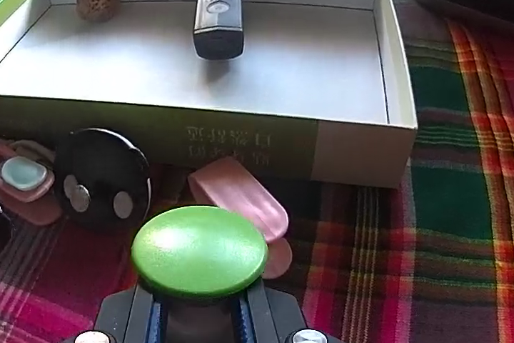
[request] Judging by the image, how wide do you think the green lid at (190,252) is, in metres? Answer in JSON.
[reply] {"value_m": 0.032}
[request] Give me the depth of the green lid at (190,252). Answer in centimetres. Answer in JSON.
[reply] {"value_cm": 10.2}
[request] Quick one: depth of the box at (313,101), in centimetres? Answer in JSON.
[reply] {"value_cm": 20.7}
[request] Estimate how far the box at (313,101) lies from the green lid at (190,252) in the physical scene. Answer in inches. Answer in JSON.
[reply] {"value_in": 5.1}
